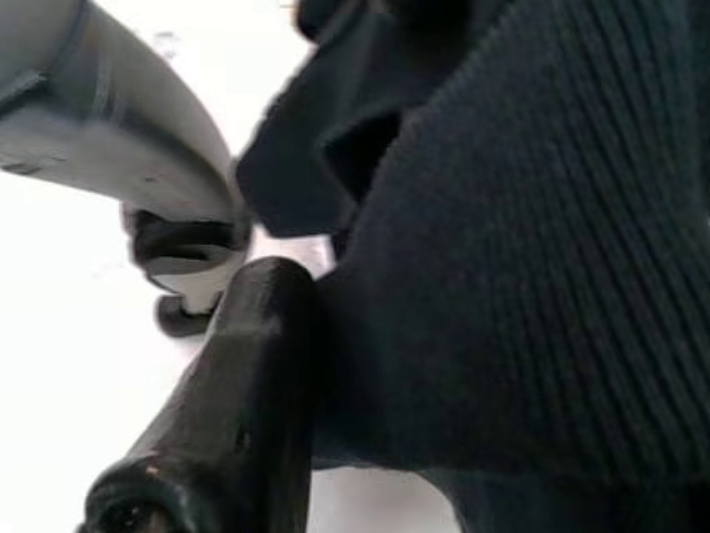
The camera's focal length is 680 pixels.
The range from the camera to point (570,201) is 6cm.
From the lens, point (149,59) is about 32cm away.
Looking at point (327,428) and point (474,406), the camera sits closer to point (474,406).
Of point (79,297) and point (173,168), the one with the larger depth is point (79,297).
From where the picture was taken, point (230,7) is about 91cm away.
Between point (173,168) and point (230,7), the distance is 63cm.
The straight-line distance between point (570,201) and point (327,428) is 5cm.
